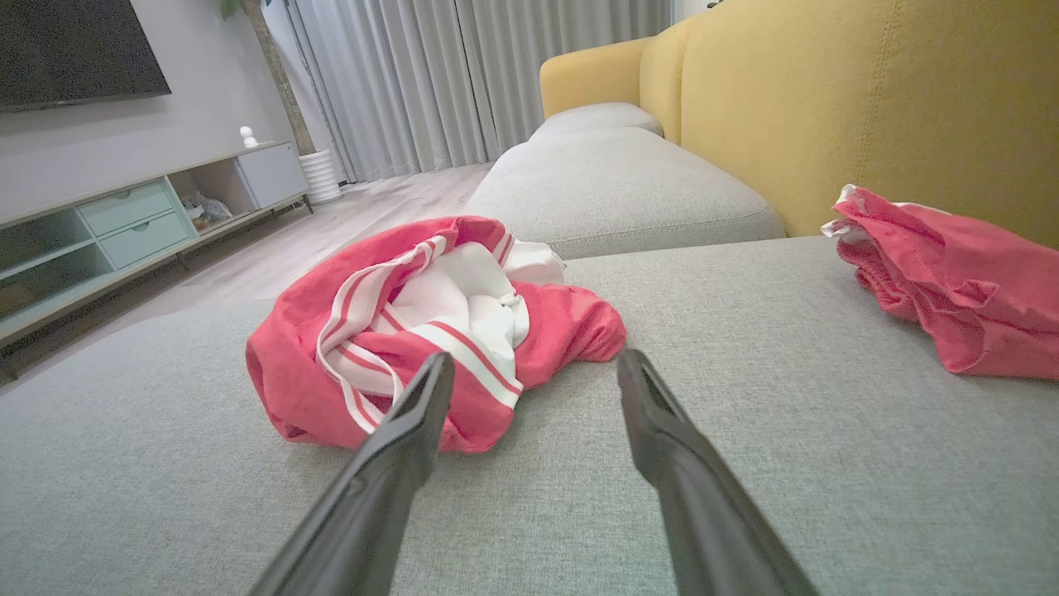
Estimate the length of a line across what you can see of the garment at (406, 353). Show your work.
Real size ≈ 20.1 cm
Opposite edges: (290, 440), (549, 249)
Apparent size = √((549 - 290)² + (440 - 249)²) = 322 px
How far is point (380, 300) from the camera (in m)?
0.22
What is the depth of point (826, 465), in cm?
18.1
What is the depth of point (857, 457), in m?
0.18
